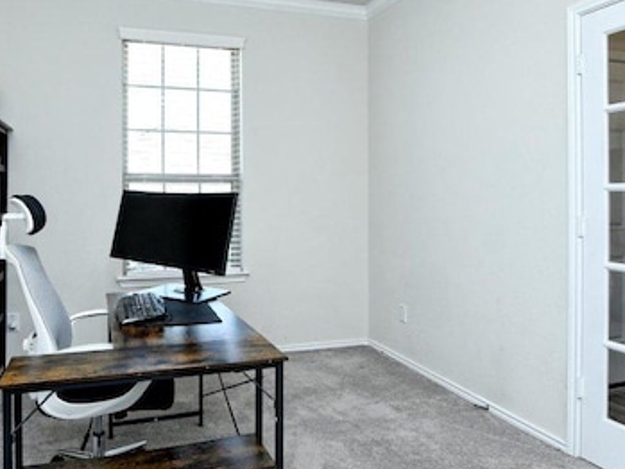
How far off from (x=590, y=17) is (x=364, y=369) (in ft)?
8.63

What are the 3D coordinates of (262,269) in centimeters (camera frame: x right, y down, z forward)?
(-41, 27, 432)

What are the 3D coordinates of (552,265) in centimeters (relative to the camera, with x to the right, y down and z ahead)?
(120, 15, 290)

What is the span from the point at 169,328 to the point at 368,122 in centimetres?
292

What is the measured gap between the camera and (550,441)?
295 cm

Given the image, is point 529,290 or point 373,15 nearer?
point 529,290

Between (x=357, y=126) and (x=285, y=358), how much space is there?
3102mm

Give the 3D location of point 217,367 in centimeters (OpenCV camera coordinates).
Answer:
(-30, 41, 170)

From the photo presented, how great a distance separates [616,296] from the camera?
263 cm

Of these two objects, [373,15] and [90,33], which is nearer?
[90,33]

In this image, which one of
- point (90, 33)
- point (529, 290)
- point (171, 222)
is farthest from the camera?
point (90, 33)

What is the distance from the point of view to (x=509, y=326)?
320 cm

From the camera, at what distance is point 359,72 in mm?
4538

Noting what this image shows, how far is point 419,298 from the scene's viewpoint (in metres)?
3.98

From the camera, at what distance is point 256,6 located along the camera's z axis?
4.15 metres

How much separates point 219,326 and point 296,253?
2245 millimetres

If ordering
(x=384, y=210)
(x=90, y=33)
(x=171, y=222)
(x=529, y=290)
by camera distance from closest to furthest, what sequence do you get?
(x=171, y=222)
(x=529, y=290)
(x=90, y=33)
(x=384, y=210)

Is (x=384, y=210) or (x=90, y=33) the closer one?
(x=90, y=33)

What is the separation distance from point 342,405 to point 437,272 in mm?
1084

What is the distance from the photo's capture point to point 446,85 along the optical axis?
3.60m

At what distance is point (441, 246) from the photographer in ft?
12.3

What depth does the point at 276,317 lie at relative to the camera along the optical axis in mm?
4400

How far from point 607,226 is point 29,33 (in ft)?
12.2
